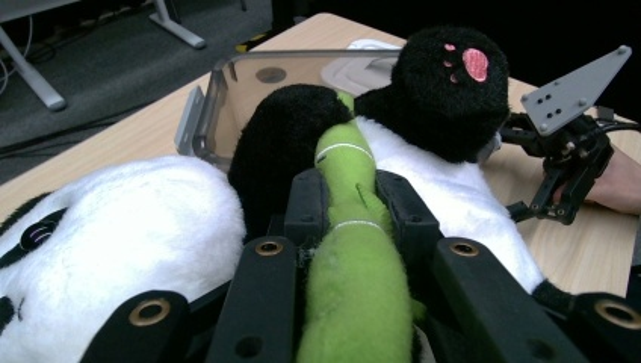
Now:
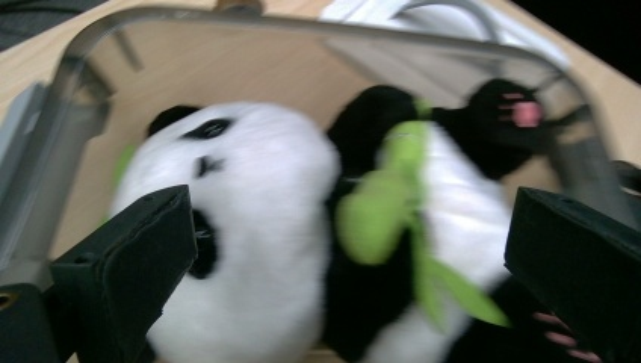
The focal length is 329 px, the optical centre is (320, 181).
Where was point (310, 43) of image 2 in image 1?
[315, 61]
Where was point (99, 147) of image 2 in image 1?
[224, 108]
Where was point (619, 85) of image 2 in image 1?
[526, 91]
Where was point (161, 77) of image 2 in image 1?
[245, 87]
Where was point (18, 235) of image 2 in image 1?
[208, 121]
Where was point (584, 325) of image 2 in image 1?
on the gripper
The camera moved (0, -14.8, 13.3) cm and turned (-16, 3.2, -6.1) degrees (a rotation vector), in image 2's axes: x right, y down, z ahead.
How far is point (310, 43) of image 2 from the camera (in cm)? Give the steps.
Match in image 1: (315, 61)
Lens distortion: small
Without the rotation = (315, 61) rotated by (16, -3.2, 6.1) degrees = (315, -59)
Shift in y = -59 - 43 = -102 px
Pixels from centre = -59 - 181 = -240 px
Depth = (focal length * move down - pixels from centre * move ahead) / shift = (329 * (-14.8) - (-240) * 13.3) / (-102) = (-4869.2 - (-3192)) / (-102) = -1677.2 / (-102) = 16.4 cm
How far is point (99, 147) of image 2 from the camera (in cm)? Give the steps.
Match in image 1: (224, 108)
Lens distortion: small
Without the rotation = (224, 108) rotated by (16, -3.2, 6.1) degrees = (206, -13)
Shift in y = -13 - 147 = -160 px
Pixels from centre = -13 - 181 = -194 px
Depth = (focal length * move down - pixels from centre * move ahead) / shift = (329 * (-14.8) - (-194) * 13.3) / (-160) = (-4869.2 - (-2580.2)) / (-160) = -2289 / (-160) = 14.3 cm
